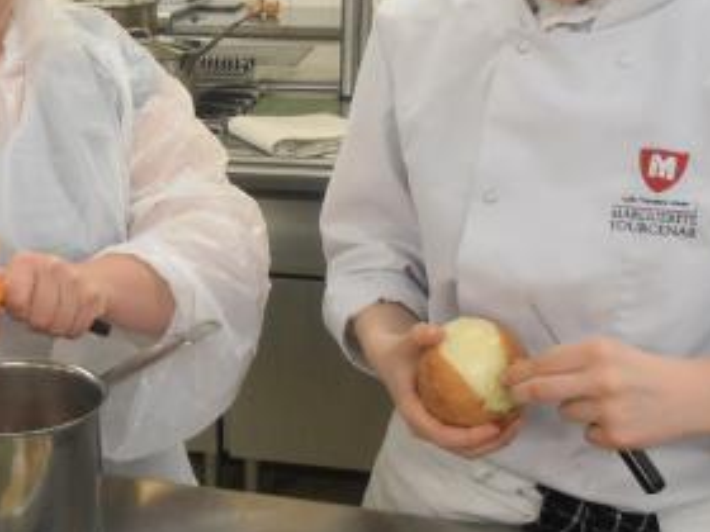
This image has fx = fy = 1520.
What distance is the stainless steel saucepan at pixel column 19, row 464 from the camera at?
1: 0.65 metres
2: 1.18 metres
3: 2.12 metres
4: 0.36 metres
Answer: 2: 1.18 metres
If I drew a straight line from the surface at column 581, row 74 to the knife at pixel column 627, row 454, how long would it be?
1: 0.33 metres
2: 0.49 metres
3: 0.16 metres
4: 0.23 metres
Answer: 1: 0.33 metres
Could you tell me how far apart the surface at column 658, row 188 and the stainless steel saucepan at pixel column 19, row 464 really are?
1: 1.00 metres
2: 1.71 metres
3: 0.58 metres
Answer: 3: 0.58 metres
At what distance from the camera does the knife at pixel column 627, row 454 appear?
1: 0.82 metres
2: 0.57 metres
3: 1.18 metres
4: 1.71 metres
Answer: 3: 1.18 metres
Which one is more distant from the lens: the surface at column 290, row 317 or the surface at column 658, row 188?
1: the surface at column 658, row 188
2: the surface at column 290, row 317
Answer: 2: the surface at column 290, row 317
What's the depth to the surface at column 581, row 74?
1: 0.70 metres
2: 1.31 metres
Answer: 2: 1.31 metres
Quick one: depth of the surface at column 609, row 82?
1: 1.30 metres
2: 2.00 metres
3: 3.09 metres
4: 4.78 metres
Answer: 1: 1.30 metres
